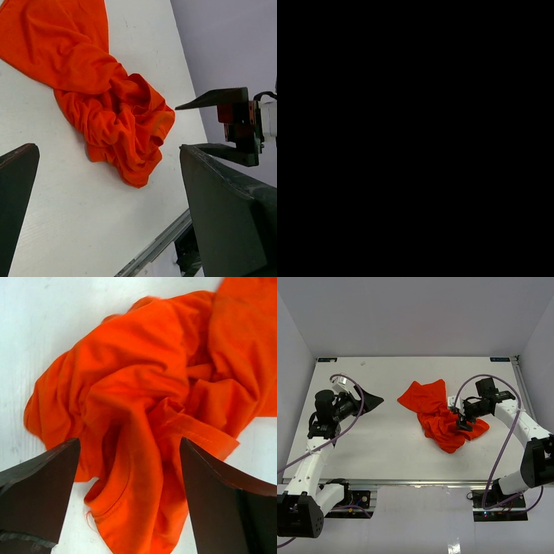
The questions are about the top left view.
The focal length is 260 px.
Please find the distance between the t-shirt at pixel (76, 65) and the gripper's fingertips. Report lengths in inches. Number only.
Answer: 11.8
